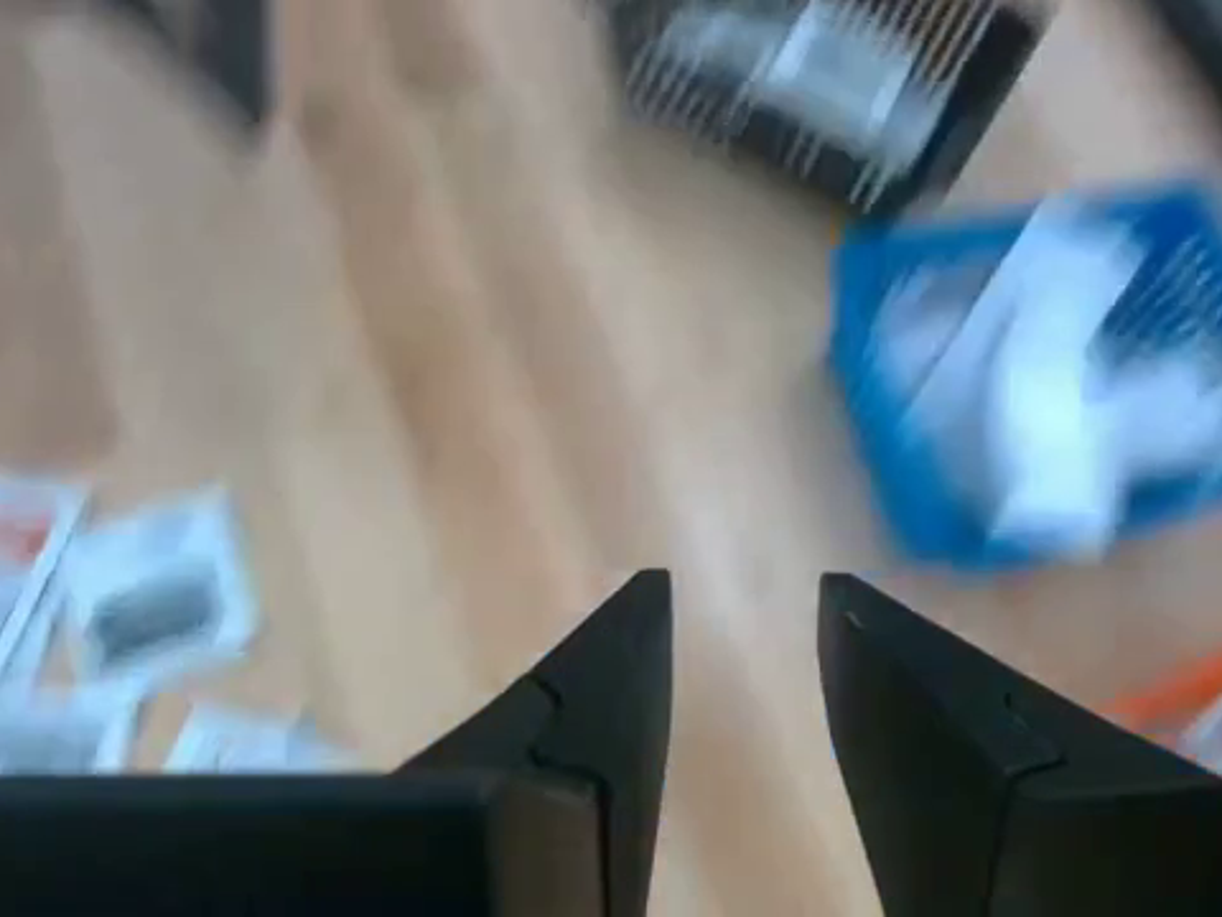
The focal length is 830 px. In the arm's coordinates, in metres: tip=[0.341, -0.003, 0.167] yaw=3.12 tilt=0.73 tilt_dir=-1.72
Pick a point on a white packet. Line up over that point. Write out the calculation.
White packet: pixel (161, 597)
Going straight down, the gripper lands at: (639, 702)
Offset right in the image ≈ -0.153 m
Offset up in the image ≈ 0.029 m
Image right, in the arm's axes = (cos(yaw), sin(yaw)) = (cos(3.12), sin(3.12)) = (-1.000, 0.022)
Image up, in the arm's axes = (-sin(yaw), cos(yaw)) = (-0.022, -1.000)
Move = offset right × image right + offset up × image up = -0.153 × (-1.000, 0.022) + 0.029 × (-0.022, -1.000) = (0.152, -0.032) m
New position = tip + move = (0.341, -0.003) + (0.152, -0.032) = (0.493, -0.035) m
Distance to move = √(0.152² + (-0.032)²) = 0.155 m
Lined up to begin with (within 0.02 m)? 0.155 ≥ 0.02, so no
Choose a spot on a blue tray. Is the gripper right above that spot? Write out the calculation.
Blue tray: pixel (1195, 296)
Going straight down, the gripper lands at: (639, 702)
Offset right in the image ≈ 0.199 m
Offset up in the image ≈ 0.141 m
Image right, in the arm's axes = (cos(yaw), sin(yaw)) = (cos(3.12), sin(3.12)) = (-1.000, 0.022)
Image up, in the arm's axes = (-sin(yaw), cos(yaw)) = (-0.022, -1.000)
Move = offset right × image right + offset up × image up = 0.199 × (-1.000, 0.022) + 0.141 × (-0.022, -1.000) = (-0.202, -0.137) m
New position = tip + move = (0.341, -0.003) + (-0.202, -0.137) = (0.139, -0.140) m
Distance to move = √((-0.202)² + (-0.137)²) = 0.244 m
Lined up (within 0.02 m)? 0.244 ≥ 0.02, so no
